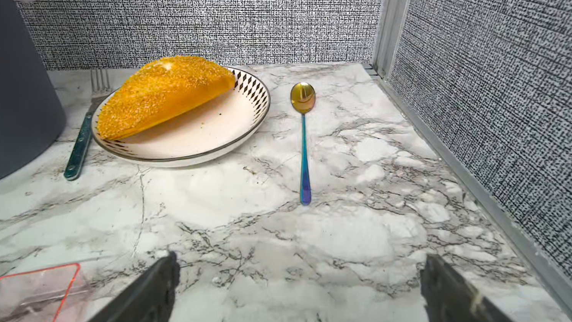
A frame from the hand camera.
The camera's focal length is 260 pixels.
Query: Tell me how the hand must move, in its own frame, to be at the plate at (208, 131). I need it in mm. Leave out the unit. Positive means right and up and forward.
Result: [-122, -66, 233]
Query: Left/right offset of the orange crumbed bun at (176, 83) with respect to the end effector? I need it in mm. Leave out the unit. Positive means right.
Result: -142
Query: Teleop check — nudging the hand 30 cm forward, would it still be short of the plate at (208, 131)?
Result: no
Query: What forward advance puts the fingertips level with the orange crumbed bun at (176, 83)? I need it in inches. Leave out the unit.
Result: 8.5
